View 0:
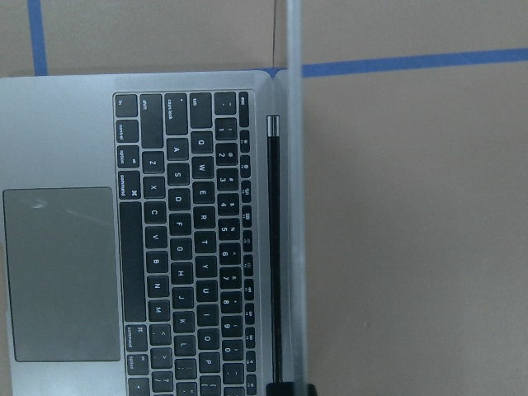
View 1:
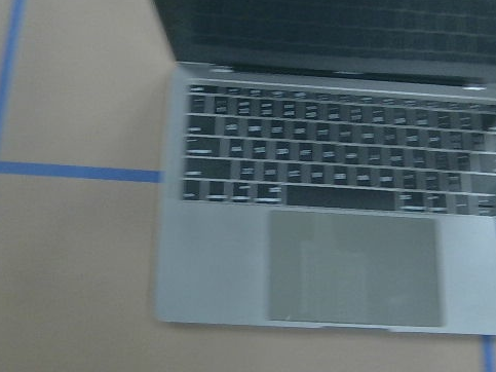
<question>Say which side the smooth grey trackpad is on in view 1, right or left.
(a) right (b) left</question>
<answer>a</answer>
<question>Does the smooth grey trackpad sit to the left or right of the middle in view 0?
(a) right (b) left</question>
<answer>b</answer>
